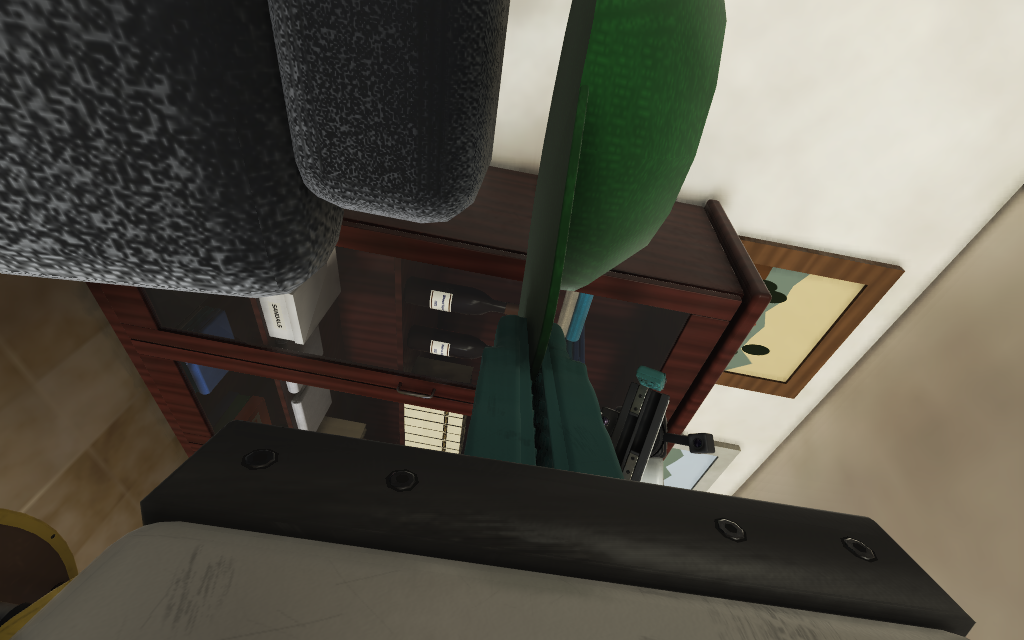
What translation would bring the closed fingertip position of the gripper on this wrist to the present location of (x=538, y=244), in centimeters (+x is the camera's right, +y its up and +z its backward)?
(0.5, 4.3, -0.5)

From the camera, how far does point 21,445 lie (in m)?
1.199

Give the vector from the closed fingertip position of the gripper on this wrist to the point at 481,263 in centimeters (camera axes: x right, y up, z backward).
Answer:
(-7.5, 13.8, -81.8)

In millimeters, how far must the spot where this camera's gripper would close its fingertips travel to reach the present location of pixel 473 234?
870

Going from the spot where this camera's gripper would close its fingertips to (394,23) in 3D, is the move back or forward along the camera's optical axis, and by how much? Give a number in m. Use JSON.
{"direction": "forward", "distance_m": 0.051}

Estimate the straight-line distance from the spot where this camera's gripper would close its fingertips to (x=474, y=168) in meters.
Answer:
0.169

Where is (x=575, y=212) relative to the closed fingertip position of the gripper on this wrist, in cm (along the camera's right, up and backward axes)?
(1.6, 4.8, 3.0)

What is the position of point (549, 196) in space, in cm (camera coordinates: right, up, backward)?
(1.5, 4.9, -17.6)

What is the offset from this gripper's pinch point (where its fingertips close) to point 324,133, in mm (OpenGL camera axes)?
(-123, 127, -94)

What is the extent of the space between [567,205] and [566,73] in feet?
0.335

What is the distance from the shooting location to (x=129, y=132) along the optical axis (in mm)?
262

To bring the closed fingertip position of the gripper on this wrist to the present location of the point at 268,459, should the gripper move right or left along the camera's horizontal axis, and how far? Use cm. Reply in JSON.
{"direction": "left", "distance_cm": 4.1}

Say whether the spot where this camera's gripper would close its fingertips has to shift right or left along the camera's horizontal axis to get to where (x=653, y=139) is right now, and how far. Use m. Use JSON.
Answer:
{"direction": "right", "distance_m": 0.039}

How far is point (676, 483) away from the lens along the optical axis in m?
2.259

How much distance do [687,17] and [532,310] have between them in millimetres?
104

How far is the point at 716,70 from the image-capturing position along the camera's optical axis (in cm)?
15.3

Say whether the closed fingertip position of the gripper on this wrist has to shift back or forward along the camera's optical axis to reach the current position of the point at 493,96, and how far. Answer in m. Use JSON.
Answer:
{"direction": "forward", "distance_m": 0.112}

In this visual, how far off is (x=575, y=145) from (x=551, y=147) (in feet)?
0.286

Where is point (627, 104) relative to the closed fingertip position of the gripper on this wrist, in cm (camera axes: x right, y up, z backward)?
(2.9, 7.6, 5.0)

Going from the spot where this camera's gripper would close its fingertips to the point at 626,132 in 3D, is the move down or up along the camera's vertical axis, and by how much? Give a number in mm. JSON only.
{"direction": "up", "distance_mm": 69}
